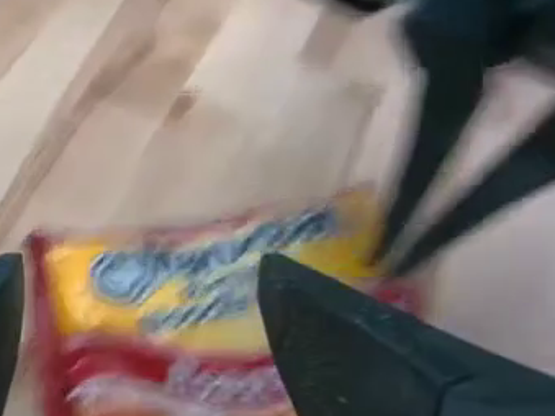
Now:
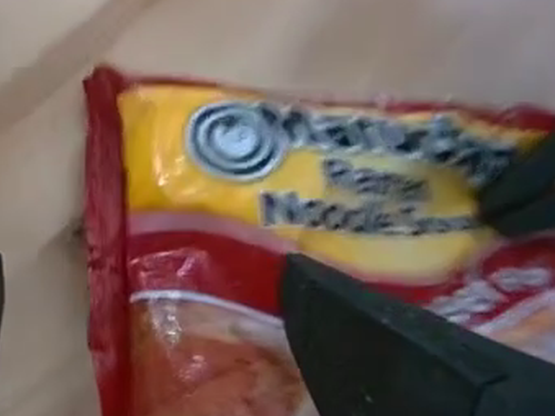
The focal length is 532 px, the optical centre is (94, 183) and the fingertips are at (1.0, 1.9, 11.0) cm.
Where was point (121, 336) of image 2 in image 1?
out of view
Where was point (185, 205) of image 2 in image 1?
[94, 328]
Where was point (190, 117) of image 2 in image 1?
[90, 265]
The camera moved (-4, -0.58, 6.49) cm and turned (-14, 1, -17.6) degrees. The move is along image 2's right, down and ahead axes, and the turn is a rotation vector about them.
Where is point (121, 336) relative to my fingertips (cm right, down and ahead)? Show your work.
Same point in image 1: out of view, so can't triangulate
Estimated depth ≈ 13.2 cm
Right of the camera = (x − centre x) × depth ÷ focal length = (121 − 94) × 13.2 ÷ 532 = 0.7 cm
Down from the camera = (y − centre y) × depth ÷ focal length = (336 − 183) × 13.2 ÷ 532 = 3.8 cm
Offset = (right, down, depth) − fingertips = (0.7, 3.8, 13.2) − (1.0, 1.9, 11.0) = (-0.3, 1.9, 2.2) cm
Would the fingertips close on that exact spot? no
